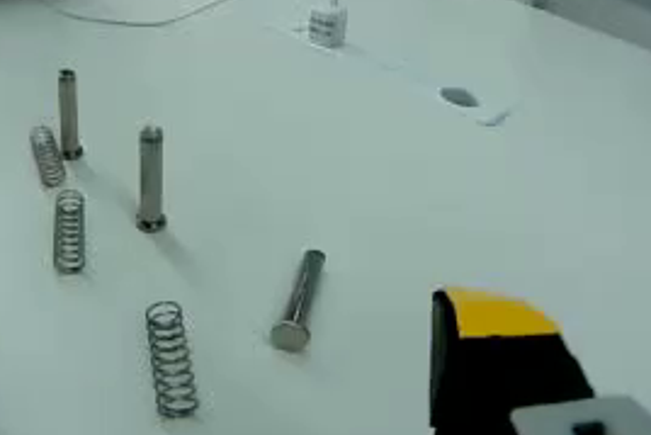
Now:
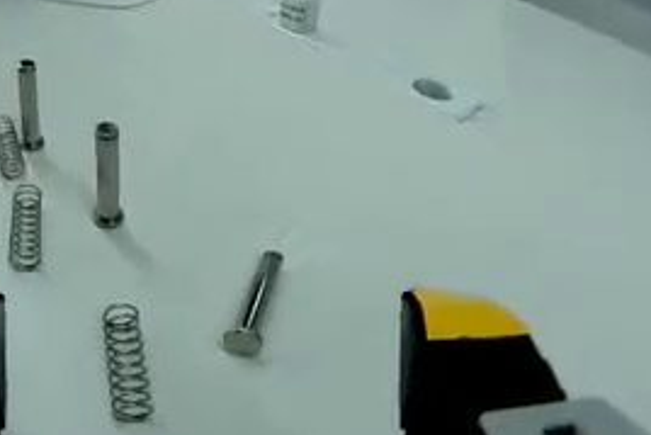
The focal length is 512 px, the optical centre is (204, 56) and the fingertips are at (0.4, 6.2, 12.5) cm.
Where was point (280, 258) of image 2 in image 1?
[322, 256]
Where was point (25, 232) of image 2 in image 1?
[68, 235]
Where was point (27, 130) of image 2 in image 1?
[67, 139]
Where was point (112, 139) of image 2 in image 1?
[156, 144]
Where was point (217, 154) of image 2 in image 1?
[254, 160]
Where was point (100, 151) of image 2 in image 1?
[144, 156]
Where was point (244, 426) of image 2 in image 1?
[287, 419]
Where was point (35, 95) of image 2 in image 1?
[74, 105]
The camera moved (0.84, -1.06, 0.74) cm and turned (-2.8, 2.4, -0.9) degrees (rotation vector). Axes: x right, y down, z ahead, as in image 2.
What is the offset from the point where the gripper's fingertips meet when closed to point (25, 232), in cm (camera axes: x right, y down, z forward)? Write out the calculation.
Same point in image 1: (68, 235)
Lens distortion: too large to triangulate
Depth by eye: about 23.5 cm
Right of the camera: about -8.9 cm
Down from the camera: about 8.8 cm
Offset = (right, down, depth) - fingertips = (-8.9, 8.8, 23.5) - (0.4, 6.2, 12.5) = (-9.3, 2.6, 11.0) cm
Is that point where the fingertips would close? no
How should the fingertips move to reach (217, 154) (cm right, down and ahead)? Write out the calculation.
Same point in image 1: (254, 160)
Lens distortion: too large to triangulate
Depth by eye: about 32.8 cm
Right of the camera = (x - centre x) * depth / focal length = (217 - 204) * 32.8 / 512 = 0.8 cm
Down from the camera = (y - centre y) * depth / focal length = (154 - 56) * 32.8 / 512 = 6.3 cm
Offset = (right, down, depth) - fingertips = (0.8, 6.3, 32.8) - (0.4, 6.2, 12.5) = (0.4, 0.1, 20.3) cm
Is that point where the fingertips would close? no
